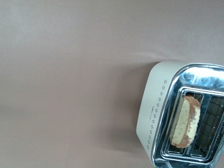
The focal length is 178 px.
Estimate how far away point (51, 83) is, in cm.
53.1
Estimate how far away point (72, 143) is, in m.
0.584
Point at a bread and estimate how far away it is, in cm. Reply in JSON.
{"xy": [185, 120], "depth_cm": 35.2}
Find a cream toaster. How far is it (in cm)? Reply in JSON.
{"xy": [155, 113], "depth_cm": 40.0}
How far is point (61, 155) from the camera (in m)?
0.598
